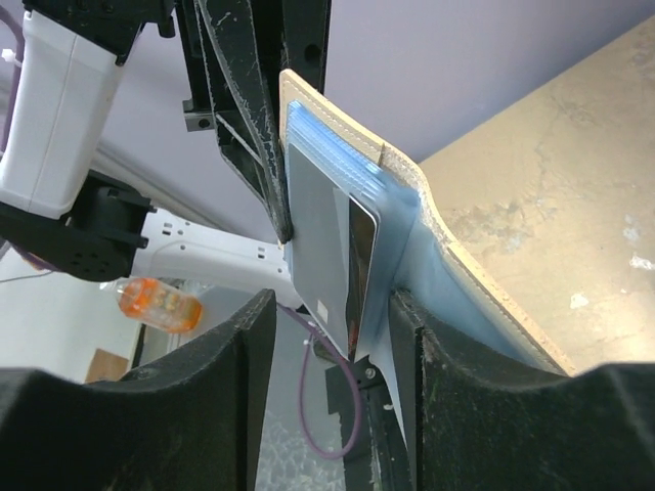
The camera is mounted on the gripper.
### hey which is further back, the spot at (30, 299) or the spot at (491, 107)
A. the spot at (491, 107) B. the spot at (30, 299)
B

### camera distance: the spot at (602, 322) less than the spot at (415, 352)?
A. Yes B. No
B

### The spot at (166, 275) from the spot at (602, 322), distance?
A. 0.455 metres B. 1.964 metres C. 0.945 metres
A

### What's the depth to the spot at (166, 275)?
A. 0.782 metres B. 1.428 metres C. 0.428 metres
C

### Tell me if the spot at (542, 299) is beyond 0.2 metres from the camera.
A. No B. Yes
B

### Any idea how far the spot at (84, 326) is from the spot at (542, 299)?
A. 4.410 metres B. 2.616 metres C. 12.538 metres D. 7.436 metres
B

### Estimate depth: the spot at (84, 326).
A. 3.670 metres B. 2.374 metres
B

